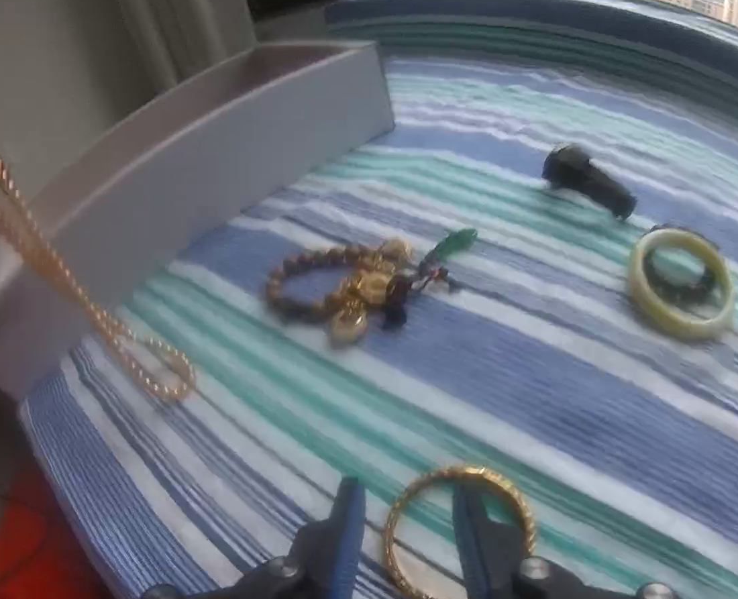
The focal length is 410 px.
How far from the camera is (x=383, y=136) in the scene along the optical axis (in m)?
0.415

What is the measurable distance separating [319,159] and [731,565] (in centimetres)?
44.4

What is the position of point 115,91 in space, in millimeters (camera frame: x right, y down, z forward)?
(-666, -585, 843)

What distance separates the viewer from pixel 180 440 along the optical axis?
22.8cm

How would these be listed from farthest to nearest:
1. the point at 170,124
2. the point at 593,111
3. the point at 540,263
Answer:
the point at 170,124 > the point at 593,111 > the point at 540,263

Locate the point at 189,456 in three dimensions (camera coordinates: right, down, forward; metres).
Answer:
(-0.110, 0.089, 0.218)

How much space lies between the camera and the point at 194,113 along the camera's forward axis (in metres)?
0.548

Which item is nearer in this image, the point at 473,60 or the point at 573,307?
the point at 573,307

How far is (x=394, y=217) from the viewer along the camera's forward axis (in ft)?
1.027

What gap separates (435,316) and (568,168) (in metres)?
0.156

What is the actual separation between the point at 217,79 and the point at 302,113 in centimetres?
30.2

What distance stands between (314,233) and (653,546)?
30.1 cm

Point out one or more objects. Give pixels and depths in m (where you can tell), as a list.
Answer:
- small green leaf-shaped pendant [456, 243]: 0.275 m
- smooth pale green jade-like bangle [681, 286]
- thin twisted gold metal bangle [391, 533]

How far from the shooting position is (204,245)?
1.166 feet

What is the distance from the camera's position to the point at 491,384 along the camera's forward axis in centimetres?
20.4

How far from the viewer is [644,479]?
0.150 meters

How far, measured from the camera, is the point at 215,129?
0.316 metres

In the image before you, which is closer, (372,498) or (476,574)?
(476,574)
